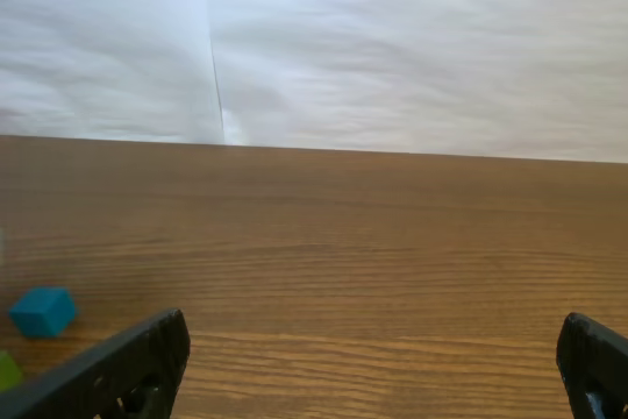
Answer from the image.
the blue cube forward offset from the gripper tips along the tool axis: 14.0 cm.
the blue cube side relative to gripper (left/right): Left.
